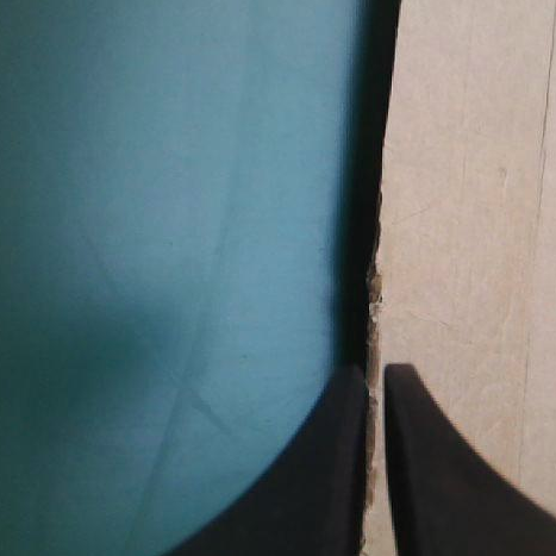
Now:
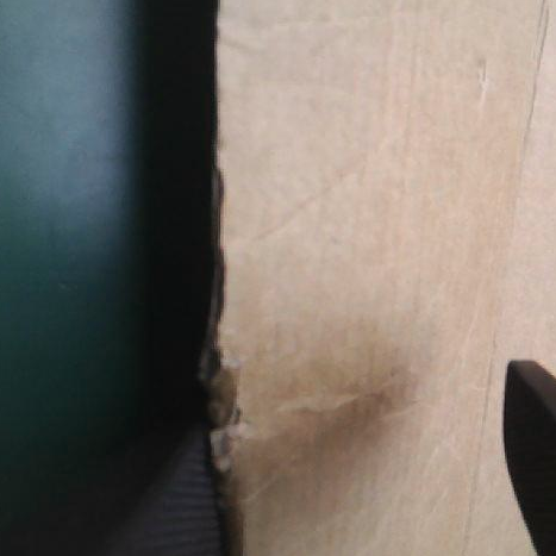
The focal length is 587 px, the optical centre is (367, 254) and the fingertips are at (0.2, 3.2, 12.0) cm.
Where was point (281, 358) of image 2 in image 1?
[400, 282]
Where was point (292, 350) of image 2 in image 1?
[405, 279]
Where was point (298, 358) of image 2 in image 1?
[407, 285]
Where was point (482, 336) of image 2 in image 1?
[518, 328]
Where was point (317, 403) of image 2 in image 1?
[415, 313]
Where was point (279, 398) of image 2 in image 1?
[399, 301]
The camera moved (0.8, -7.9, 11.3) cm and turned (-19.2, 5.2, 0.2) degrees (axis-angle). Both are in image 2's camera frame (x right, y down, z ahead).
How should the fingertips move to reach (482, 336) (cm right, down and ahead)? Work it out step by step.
Match in image 1: (518, 328)
Lens distortion: small
Without the rotation = (518, 328) rotated by (19.2, -5.2, -0.2) degrees = (464, 129)
Shift in y = 129 − 336 = -207 px
Pixels from centre = 129 − 254 = -125 px
Depth = (focal length × move down − pixels from centre × move ahead) ÷ shift = (587 × (-7.9) − (-125) × 11.3) ÷ (-207) = (-4637.3 − (-1412.5)) ÷ (-207) = -3224.8 ÷ (-207) = 15.6 cm
Right of the camera = (x − centre x) × depth ÷ focal length = (482 − 367) × 15.6 ÷ 587 = 3.1 cm
Down from the camera = (y − centre y) × depth ÷ focal length = (336 − 254) × 15.6 ÷ 587 = 2.2 cm
From the fingertips = (right, down, depth) − fingertips = (3.1, 2.2, 15.6) − (0.2, 3.2, 12.0) = (2.9, -1.0, 3.6) cm
Between the fingers? no
